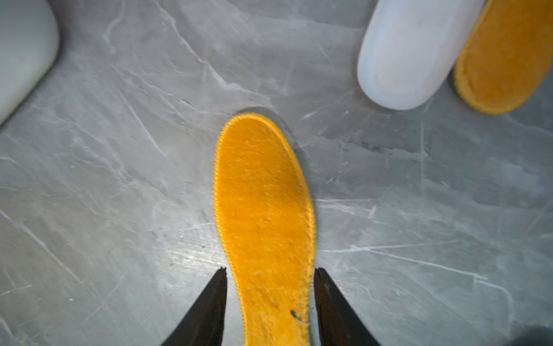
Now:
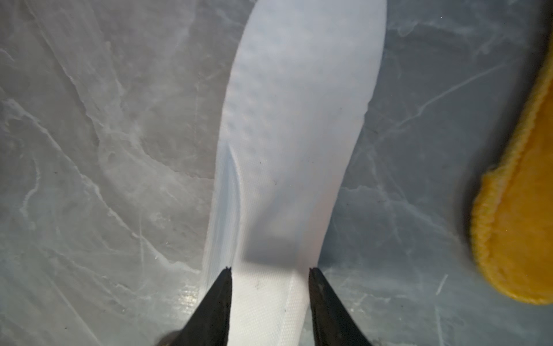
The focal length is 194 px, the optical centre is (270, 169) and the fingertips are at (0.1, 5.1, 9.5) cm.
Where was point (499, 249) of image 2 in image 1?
[471, 65]
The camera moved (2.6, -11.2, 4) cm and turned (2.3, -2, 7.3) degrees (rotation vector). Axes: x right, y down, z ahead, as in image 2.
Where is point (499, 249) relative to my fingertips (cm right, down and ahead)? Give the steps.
Same point in image 1: (471, 65)
Lens distortion: small
With the camera's turn undone = (471, 65) rotated by (-2.3, 2, -7.3) degrees = (466, 46)
Shift in y = 46 - 249 = -203 px
Pixels from centre = 46 - 169 = -123 px
Depth = (focal length * move down - pixels from centre * move ahead) / shift = (194 * (-11.2) - (-123) * 4) / (-203) = (-2172.8 - (-492)) / (-203) = -1680.8 / (-203) = 8.3 cm
Right of the camera: about 9.8 cm
Down from the camera: about 3.2 cm
Offset = (right, down, depth) - fingertips = (9.8, 3.2, 8.3) - (0.1, 5.1, 9.5) = (9.7, -1.9, -1.2) cm
Would the fingertips close on that exact spot? no
